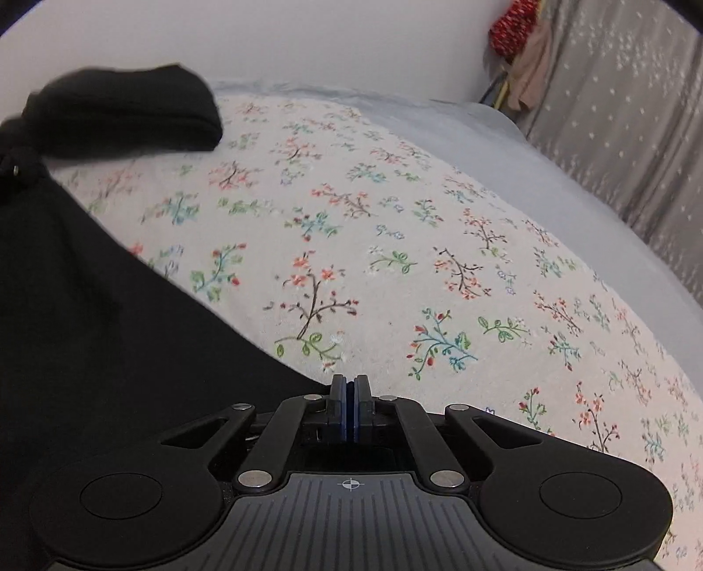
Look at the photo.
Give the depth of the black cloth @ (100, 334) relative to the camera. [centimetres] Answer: Approximately 11.5 centimetres
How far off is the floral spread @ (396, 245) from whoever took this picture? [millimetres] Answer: Approximately 243 millimetres
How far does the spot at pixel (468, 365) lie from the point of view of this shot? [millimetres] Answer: Approximately 180 millimetres
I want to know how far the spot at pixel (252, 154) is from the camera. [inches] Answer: Approximately 11.4 inches
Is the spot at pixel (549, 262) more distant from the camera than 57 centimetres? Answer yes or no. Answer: No
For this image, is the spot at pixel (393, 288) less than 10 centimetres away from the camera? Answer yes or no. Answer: No
